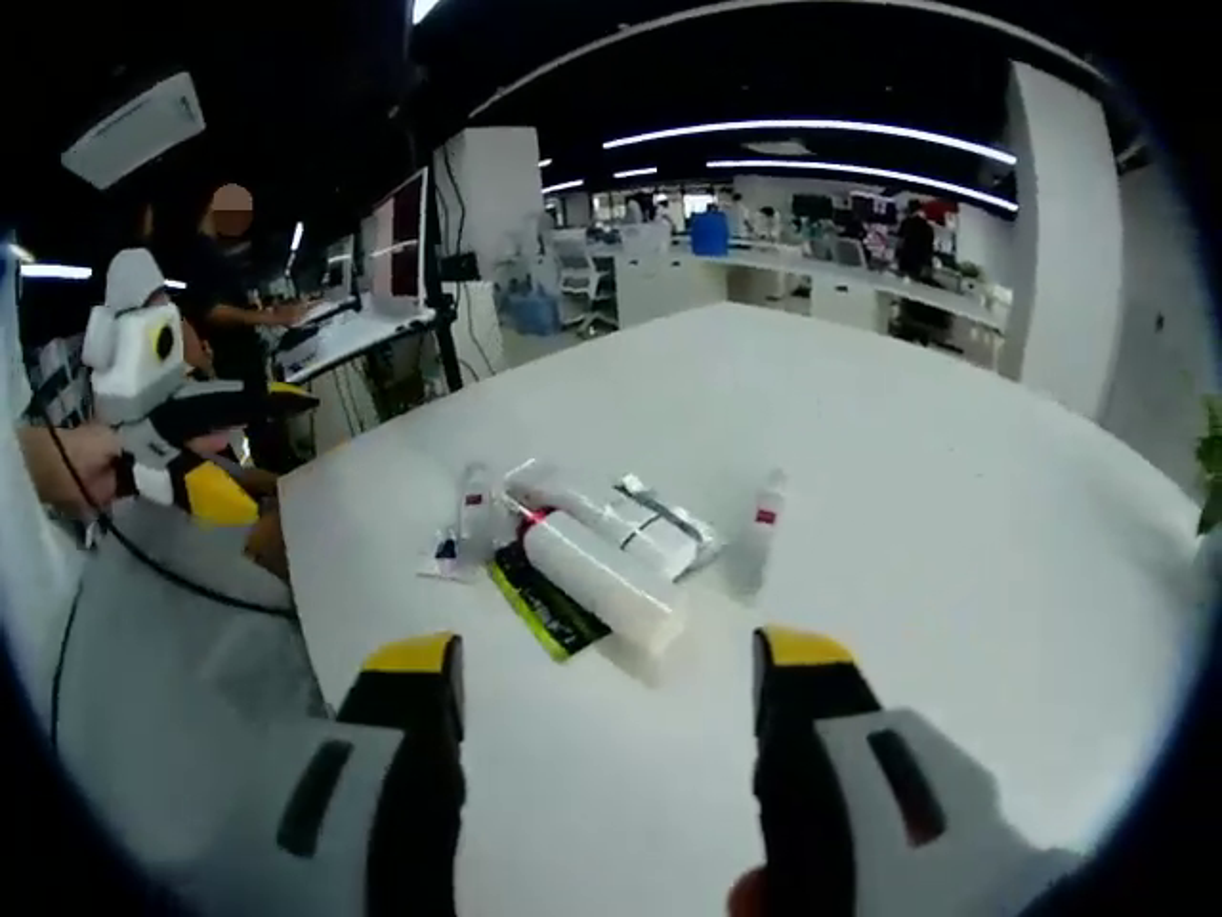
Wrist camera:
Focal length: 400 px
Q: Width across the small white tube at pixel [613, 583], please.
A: Just about 4.4 cm.
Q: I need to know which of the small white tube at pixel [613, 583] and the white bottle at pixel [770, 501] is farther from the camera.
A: That would be the white bottle.
